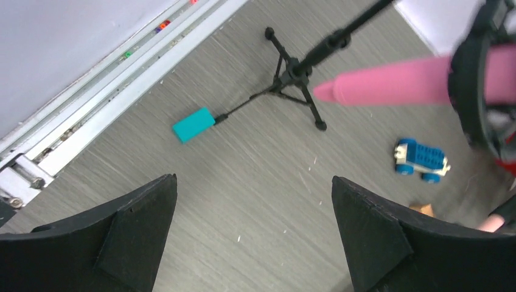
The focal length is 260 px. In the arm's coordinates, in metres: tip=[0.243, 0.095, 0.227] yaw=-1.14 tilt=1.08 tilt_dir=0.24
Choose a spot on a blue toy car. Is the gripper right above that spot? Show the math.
Blue toy car: at (418, 157)
Going straight down, the gripper lands at: (198, 187)
Error right in the image ≈ 0.345 m
Error up in the image ≈ 0.052 m
Image right, in the arm's axes = (cos(yaw), sin(yaw)) = (cos(-1.14), sin(-1.14)) = (0.418, -0.909)
Image up, in the arm's axes = (-sin(yaw), cos(yaw)) = (0.909, 0.418)
Move = error right × image right + error up × image up = 0.345 × (0.418, -0.909) + 0.052 × (0.909, 0.418) = (0.191, -0.292) m
Target = tip + move = (0.243, 0.095) + (0.191, -0.292) = (0.434, -0.197) m
Length of the move = √(0.191² + (-0.292)²) = 0.349 m
Lined up (within 0.02 m)? 0.349 ≥ 0.02, so no
